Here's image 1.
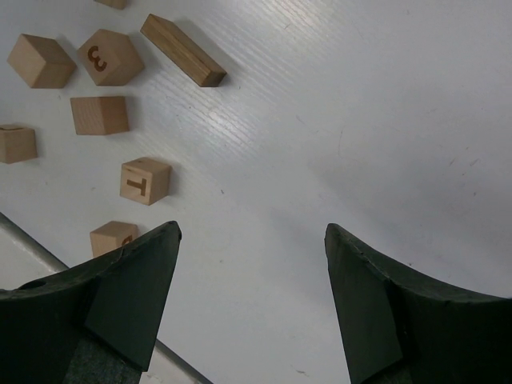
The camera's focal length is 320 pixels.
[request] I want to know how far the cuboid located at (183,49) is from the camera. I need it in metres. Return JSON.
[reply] {"value_m": 0.215}
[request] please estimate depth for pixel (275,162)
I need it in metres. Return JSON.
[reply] {"value_m": 0.252}
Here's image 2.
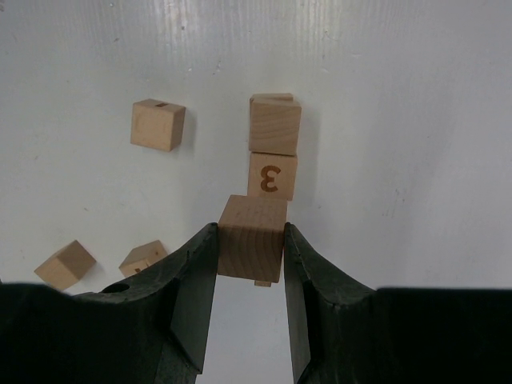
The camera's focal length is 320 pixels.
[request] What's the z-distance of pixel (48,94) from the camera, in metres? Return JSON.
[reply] {"value_m": 0.246}
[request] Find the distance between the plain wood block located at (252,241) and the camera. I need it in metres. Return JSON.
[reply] {"value_m": 0.142}
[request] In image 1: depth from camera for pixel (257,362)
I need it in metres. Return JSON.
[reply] {"value_m": 0.319}
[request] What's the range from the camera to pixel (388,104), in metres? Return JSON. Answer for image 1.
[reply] {"value_m": 0.218}
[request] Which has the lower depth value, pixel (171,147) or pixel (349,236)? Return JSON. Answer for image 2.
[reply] {"value": "pixel (171,147)"}
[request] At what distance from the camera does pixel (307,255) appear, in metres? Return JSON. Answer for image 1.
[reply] {"value_m": 0.268}
